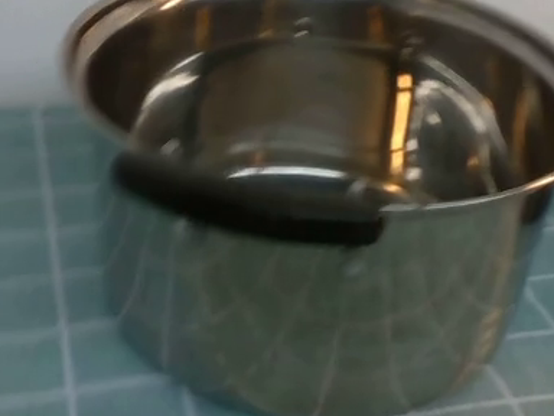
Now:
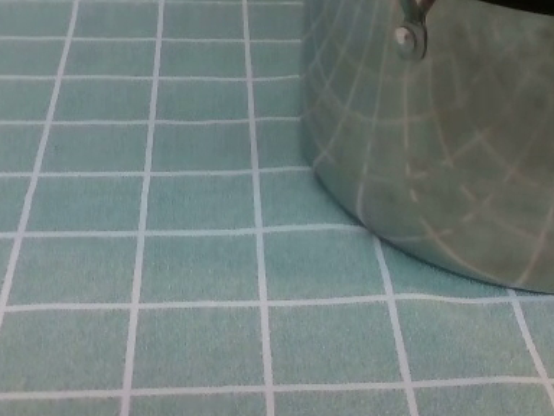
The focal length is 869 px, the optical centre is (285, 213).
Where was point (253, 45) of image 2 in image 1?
[54, 196]
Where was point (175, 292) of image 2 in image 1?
out of view
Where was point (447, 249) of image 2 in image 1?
[247, 394]
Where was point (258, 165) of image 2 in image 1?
[66, 321]
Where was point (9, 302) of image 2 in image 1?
out of view
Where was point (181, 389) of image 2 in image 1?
out of view
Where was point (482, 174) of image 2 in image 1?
[269, 331]
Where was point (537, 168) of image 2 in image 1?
[314, 324]
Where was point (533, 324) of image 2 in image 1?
out of view
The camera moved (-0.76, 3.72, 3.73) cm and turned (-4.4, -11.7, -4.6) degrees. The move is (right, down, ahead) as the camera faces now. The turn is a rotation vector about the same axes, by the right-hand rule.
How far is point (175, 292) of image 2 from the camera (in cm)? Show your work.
Match in image 1: out of view, so can't triangulate
Depth by eye: about 33.8 cm
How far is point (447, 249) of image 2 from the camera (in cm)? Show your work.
Match in image 1: (247, 394)
Lens distortion: small
Without the rotation = (247, 394) rotated by (4.4, 11.7, 4.6) degrees = (413, 330)
Parallax in y = 330 - 249 = 81 px
Pixels from centre = 330 - 213 = 117 px
Depth = (focal length * move down - pixels from centre * move ahead) / parallax = (869 * 3.72 - 117 * 3.73) / 81 = (3232.68 - 436.41) / 81 = 2796.27 / 81 = 34.5 cm
